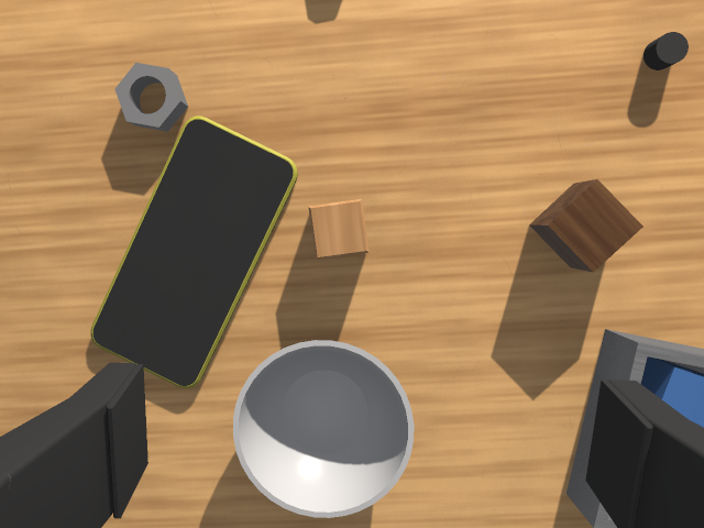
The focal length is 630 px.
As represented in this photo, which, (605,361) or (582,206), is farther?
(605,361)

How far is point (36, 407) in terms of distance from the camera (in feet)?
1.183

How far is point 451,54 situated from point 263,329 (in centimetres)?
18.6

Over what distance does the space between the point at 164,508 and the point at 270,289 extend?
146 mm

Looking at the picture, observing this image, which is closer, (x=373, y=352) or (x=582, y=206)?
(x=582, y=206)

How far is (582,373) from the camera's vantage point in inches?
14.23

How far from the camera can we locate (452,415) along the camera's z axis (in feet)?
1.190

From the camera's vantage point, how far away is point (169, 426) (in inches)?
14.25

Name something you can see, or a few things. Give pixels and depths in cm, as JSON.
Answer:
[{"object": "cap", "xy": [666, 51], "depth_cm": 33.6}, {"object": "phone", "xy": [194, 252], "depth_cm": 34.7}, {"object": "block", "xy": [694, 395], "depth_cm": 32.2}, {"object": "cube", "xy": [339, 229], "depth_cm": 32.7}, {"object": "nut", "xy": [134, 91], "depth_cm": 33.9}, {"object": "bowl", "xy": [323, 428], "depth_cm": 35.8}]

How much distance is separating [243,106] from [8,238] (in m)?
0.159

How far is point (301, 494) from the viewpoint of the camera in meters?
0.340

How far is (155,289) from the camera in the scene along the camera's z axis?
348 millimetres

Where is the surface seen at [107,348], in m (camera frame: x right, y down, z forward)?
(-0.141, 0.048, 0.350)

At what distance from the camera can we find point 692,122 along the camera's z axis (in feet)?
1.158

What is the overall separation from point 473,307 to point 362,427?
9.3 centimetres

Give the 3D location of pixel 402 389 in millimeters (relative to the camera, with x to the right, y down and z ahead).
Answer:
(26, 65, 326)

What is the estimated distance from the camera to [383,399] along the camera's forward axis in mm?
348
